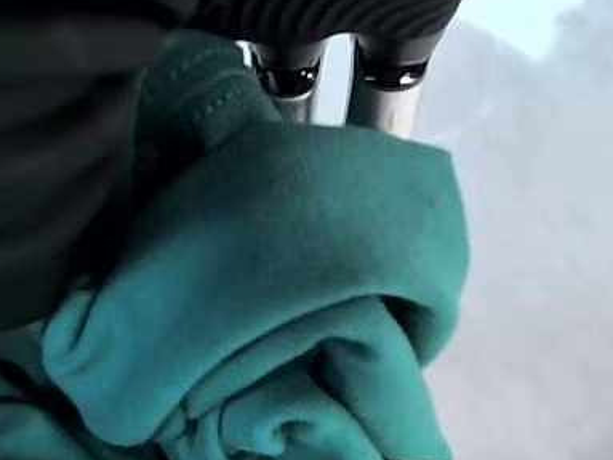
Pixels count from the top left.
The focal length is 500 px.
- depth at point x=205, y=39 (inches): 3.6
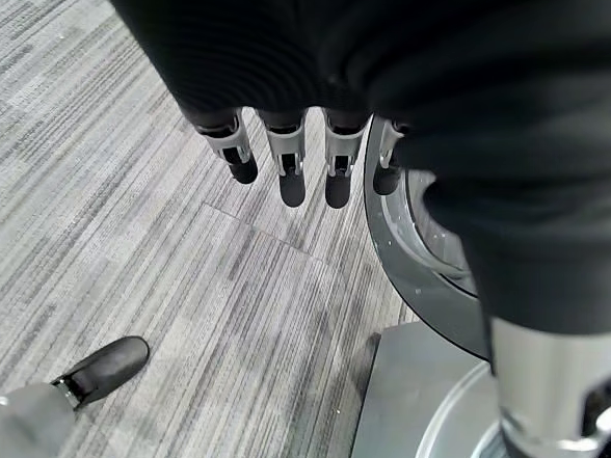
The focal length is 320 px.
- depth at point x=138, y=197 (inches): 22.9
